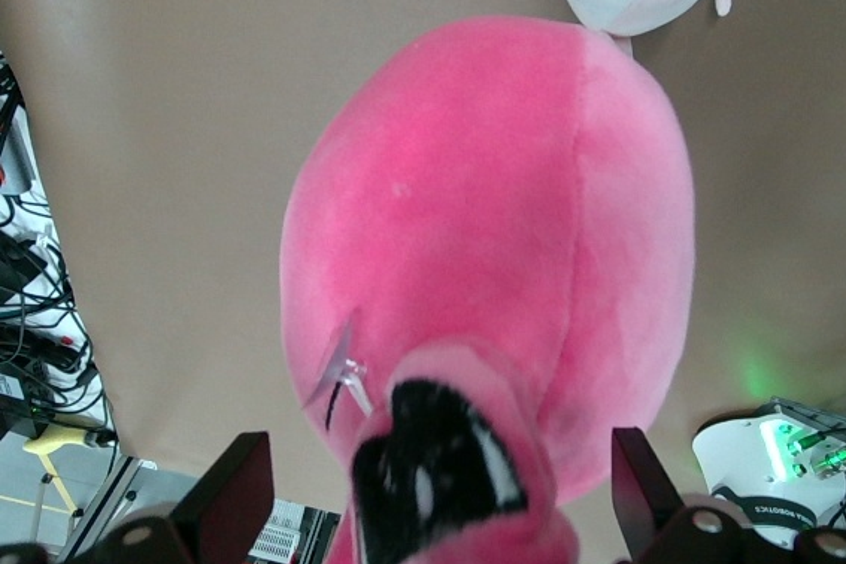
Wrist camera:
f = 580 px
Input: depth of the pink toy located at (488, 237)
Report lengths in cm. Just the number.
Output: 17.3
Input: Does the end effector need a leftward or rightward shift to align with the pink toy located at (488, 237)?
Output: right
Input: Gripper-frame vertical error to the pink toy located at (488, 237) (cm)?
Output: up: 5.6
